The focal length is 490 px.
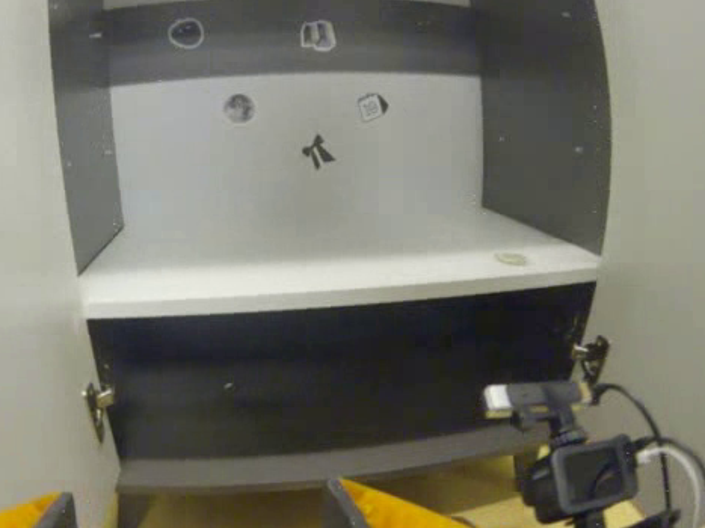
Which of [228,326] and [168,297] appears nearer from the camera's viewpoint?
[168,297]

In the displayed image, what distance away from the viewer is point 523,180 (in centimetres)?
53.9

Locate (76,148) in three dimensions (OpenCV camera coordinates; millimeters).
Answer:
(-236, -118, 359)

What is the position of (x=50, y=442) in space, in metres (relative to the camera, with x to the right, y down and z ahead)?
(-0.180, 0.133, 0.240)

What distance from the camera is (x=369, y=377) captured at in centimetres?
55.9

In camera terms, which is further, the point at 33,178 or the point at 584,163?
the point at 584,163

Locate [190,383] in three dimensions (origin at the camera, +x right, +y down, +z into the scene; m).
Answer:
(-0.180, 0.160, 0.519)

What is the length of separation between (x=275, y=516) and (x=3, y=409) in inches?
14.84

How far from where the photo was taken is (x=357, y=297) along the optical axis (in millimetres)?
343

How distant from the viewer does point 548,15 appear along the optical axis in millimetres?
422

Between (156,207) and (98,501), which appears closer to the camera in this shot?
(98,501)

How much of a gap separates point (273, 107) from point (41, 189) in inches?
13.54

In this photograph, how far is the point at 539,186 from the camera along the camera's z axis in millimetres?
506

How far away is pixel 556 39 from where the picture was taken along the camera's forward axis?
424 mm

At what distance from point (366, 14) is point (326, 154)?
0.703 ft

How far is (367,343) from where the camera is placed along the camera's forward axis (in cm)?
61.8

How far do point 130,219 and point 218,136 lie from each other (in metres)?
0.155

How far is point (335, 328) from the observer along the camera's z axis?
59.9 cm

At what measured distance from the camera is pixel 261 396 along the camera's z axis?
516mm

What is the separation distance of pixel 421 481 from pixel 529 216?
1.210 ft

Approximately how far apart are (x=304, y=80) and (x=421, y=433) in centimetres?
46.2
